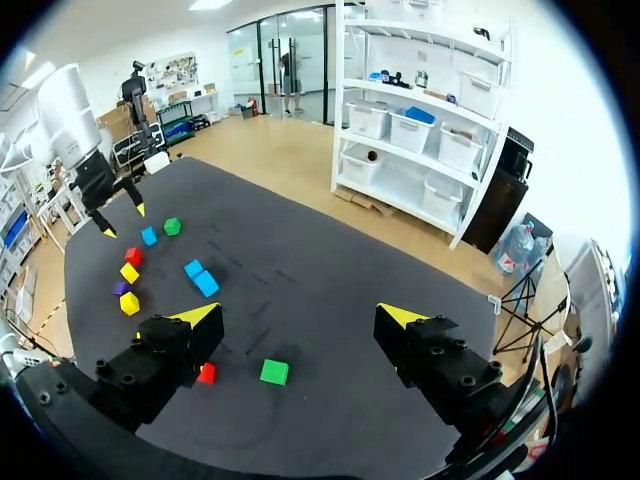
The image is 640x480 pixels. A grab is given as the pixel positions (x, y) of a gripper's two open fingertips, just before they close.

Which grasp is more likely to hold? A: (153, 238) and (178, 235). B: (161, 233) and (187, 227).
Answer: B

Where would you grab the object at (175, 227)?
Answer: [[164, 231], [184, 227]]

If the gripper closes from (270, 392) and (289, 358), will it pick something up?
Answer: Yes

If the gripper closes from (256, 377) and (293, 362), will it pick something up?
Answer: Yes

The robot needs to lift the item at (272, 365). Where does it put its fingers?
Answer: [[258, 370], [295, 376]]

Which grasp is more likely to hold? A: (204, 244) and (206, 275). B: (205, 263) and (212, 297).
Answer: B

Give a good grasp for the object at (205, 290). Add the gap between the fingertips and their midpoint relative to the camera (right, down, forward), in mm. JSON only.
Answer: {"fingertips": [[192, 290], [213, 272]], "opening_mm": 53, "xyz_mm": [-190, 89, 349]}

